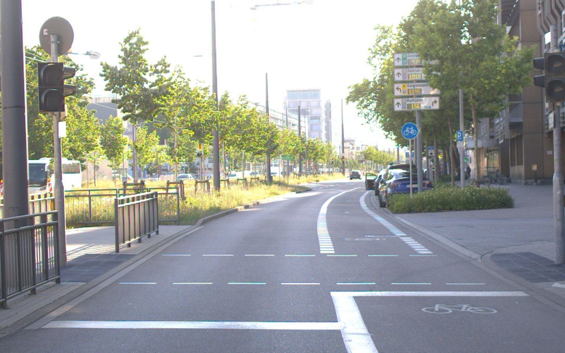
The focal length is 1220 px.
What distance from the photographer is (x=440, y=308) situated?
1304 centimetres

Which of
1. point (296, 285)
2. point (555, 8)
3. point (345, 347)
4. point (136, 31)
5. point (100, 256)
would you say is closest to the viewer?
point (345, 347)

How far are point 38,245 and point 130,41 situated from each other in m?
20.8

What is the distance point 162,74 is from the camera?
34656 mm

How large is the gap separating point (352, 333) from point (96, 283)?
5583mm

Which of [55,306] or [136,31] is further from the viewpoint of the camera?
[136,31]

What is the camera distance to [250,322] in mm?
11822

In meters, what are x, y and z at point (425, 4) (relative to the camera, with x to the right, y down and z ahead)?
(7.59, -9.03, 64.90)

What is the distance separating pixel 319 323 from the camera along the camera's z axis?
11852mm

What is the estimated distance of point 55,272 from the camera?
1510cm

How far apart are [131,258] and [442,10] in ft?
120

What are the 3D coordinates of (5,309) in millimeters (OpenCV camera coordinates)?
(-2913, 1394, 12836)

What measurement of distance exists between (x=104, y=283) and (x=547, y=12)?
68232 millimetres

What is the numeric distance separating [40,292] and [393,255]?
7991mm

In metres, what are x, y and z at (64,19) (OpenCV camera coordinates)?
(-3.31, -2.38, 18.59)

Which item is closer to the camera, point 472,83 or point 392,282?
point 392,282

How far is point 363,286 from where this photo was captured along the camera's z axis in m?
15.6

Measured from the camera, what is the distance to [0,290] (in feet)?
41.1

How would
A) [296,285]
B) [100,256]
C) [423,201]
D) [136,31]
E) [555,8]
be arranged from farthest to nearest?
[555,8] → [423,201] → [136,31] → [100,256] → [296,285]

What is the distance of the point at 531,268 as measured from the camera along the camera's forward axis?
1797 cm

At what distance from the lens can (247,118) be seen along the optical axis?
6560 cm

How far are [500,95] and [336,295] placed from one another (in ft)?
105

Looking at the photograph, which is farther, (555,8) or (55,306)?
(555,8)
